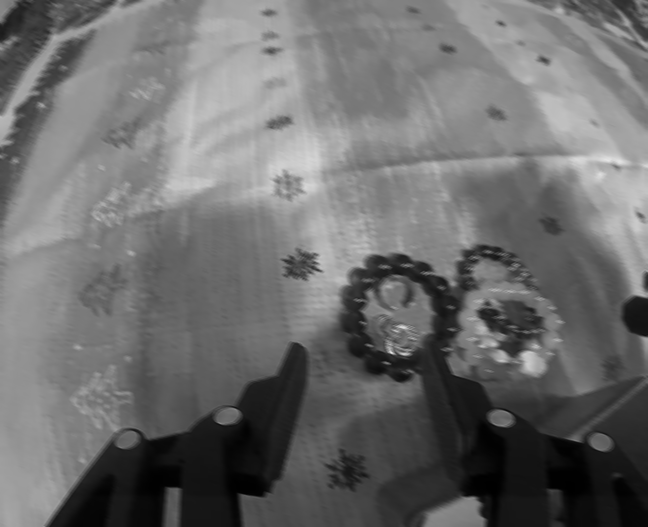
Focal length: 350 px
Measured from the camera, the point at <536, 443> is 0.061 meters away.
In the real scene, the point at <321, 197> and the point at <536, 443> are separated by 0.191 meters, point to point.
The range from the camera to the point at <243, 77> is 0.279 meters.
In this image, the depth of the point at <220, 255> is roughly 0.204 meters.
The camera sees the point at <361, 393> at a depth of 0.174 meters.
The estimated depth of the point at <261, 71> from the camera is 0.283 meters.
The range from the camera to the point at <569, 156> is 0.253 meters.
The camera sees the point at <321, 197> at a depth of 0.224 meters.
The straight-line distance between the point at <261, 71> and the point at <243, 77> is 0.019 meters.
